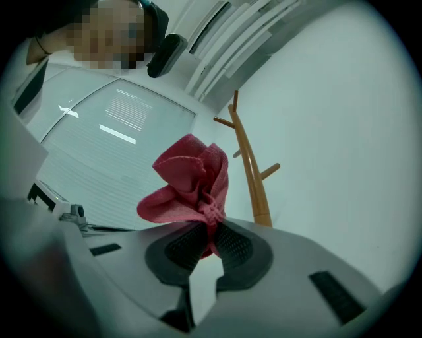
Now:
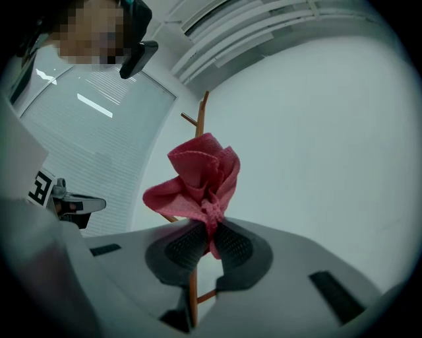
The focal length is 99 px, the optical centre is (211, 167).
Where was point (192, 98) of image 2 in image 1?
[210, 112]
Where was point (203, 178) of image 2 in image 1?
moved
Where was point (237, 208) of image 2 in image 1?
[299, 221]
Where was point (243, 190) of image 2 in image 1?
[303, 196]
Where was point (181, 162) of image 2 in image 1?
moved
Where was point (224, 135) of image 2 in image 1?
[259, 139]
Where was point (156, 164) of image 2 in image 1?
hidden
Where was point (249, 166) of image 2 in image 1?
[303, 165]
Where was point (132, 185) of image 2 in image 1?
hidden
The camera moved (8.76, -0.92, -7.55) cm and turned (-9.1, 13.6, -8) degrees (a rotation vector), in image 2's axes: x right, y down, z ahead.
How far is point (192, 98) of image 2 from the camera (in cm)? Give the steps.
Match in image 1: (210, 112)
Lens distortion: too large to triangulate
Depth ≈ 119.1 cm
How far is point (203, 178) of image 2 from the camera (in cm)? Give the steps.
Match in image 1: it moved, so can't triangulate
Depth ≈ 10.6 cm
